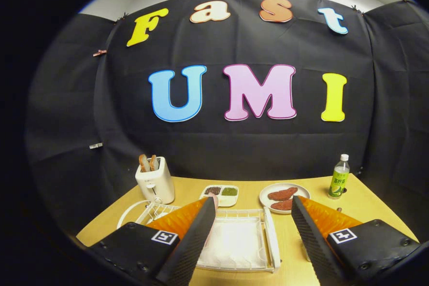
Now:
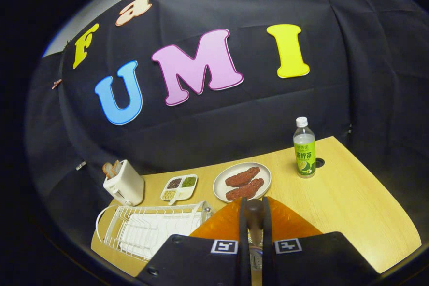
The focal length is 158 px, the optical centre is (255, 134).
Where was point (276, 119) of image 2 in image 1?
[310, 153]
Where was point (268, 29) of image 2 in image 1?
[324, 76]
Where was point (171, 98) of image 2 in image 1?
[231, 113]
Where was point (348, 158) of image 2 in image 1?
[363, 188]
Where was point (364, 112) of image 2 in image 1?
[375, 157]
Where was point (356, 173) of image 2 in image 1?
[369, 198]
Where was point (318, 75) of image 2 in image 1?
[349, 122]
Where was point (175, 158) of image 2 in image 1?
[212, 167]
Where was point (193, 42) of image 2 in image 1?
[264, 69]
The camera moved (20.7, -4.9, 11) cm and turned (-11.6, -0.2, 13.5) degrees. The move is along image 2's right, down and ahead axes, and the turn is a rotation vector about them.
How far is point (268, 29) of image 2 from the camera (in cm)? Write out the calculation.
Match in image 1: (324, 76)
Lens distortion: too large to triangulate
Depth by eye ≈ 54.2 cm
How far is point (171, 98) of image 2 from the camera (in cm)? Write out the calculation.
Match in image 1: (231, 113)
Lens distortion: too large to triangulate
Depth by eye ≈ 59.4 cm
